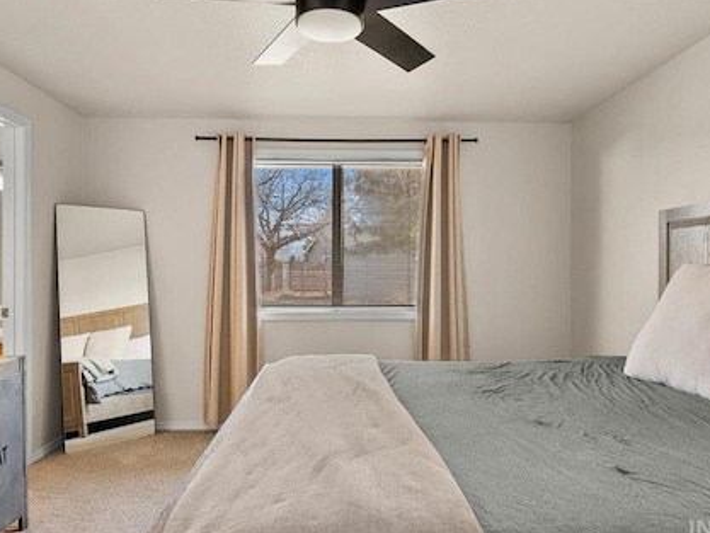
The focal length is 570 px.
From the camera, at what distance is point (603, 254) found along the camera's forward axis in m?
4.09

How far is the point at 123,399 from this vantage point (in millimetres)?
4201

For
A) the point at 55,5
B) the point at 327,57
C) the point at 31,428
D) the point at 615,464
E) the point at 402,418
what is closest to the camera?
the point at 615,464

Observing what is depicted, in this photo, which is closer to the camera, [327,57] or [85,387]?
[327,57]

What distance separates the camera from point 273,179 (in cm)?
464

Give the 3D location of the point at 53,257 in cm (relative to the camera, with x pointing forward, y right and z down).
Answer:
(407, -214, -6)

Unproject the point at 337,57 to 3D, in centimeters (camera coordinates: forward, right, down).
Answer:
(318, -9, -117)

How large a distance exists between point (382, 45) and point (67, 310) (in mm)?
2987

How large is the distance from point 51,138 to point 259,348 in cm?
211

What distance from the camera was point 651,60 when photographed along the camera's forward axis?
3.20 metres

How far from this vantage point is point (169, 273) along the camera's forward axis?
451 cm

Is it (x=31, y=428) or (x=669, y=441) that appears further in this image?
(x=31, y=428)

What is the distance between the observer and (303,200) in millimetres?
4657

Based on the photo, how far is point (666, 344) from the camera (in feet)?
7.42

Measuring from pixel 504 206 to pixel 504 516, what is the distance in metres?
3.78

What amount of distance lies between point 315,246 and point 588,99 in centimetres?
229

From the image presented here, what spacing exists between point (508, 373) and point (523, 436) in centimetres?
107

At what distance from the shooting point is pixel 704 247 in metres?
2.91

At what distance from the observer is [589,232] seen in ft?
14.1

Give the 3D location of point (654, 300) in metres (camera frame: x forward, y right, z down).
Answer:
(3.43, 1.79, 0.20)

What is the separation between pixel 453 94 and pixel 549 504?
322 cm

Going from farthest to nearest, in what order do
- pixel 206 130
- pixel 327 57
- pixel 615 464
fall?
pixel 206 130 → pixel 327 57 → pixel 615 464

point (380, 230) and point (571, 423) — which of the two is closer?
point (571, 423)
